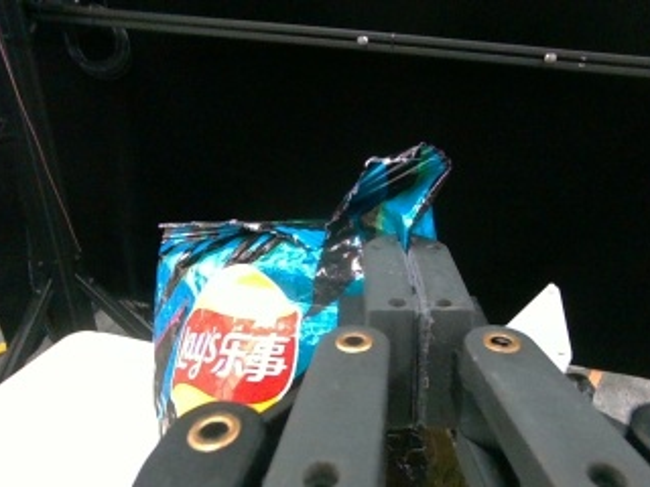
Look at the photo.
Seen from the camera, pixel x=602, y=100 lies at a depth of 99 centimetres.
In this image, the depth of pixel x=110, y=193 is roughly 144 centimetres.
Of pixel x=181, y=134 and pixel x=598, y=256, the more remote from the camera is pixel x=181, y=134.
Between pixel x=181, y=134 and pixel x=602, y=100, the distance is 111 centimetres.
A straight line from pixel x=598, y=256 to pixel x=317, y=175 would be 80 centimetres long.
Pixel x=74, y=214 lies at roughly 139 centimetres from the camera.
